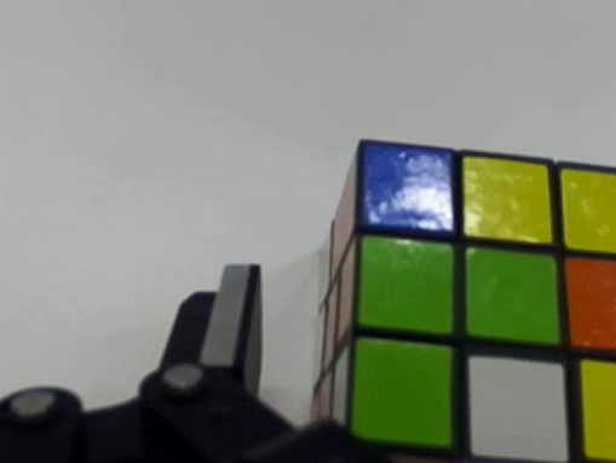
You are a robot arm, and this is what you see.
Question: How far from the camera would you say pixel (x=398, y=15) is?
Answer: Roughly 22 centimeters

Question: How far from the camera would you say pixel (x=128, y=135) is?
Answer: Roughly 20 centimeters

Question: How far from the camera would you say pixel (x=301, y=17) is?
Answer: Roughly 22 centimeters

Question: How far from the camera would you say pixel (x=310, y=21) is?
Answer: Roughly 22 centimeters

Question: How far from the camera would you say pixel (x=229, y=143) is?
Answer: Roughly 20 centimeters

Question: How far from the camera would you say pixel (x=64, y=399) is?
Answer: Roughly 11 centimeters

